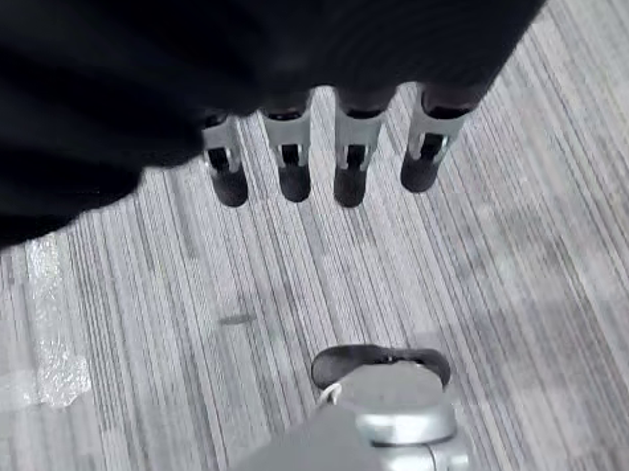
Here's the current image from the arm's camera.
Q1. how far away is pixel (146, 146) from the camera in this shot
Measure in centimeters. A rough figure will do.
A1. 8 cm

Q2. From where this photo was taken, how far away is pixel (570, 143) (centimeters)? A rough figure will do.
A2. 63 cm

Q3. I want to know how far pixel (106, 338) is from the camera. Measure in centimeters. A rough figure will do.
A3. 63 cm

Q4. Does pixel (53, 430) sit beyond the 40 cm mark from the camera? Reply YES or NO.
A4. YES

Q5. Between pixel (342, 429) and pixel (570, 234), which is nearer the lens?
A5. pixel (342, 429)

